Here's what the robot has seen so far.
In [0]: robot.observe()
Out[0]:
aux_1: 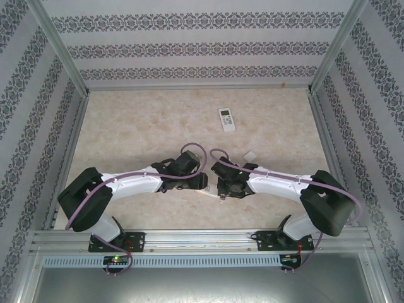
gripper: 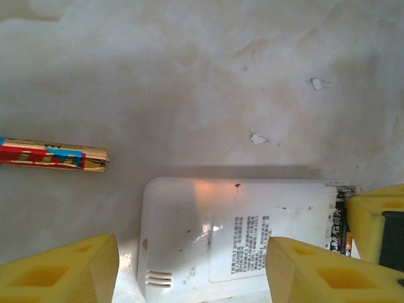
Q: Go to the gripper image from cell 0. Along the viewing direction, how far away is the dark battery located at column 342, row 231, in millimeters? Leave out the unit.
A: 155
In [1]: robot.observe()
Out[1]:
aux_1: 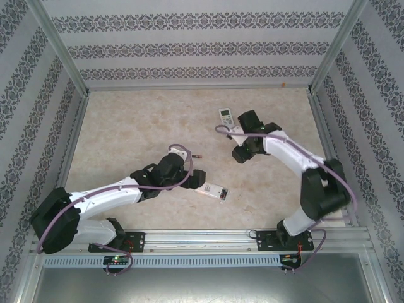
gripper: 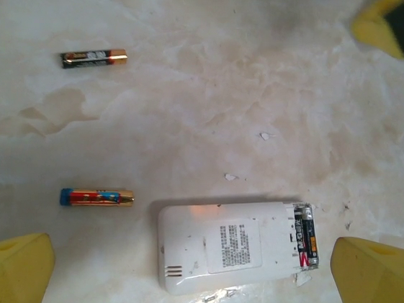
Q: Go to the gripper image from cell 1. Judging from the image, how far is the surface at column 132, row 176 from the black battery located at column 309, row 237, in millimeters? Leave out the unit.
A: 139
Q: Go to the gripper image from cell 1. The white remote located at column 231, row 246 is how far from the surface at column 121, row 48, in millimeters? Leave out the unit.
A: 159
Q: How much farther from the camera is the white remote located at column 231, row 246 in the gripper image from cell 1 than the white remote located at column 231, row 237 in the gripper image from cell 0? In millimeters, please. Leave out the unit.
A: 62
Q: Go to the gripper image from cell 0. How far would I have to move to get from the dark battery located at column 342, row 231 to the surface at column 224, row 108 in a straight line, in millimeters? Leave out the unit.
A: 93
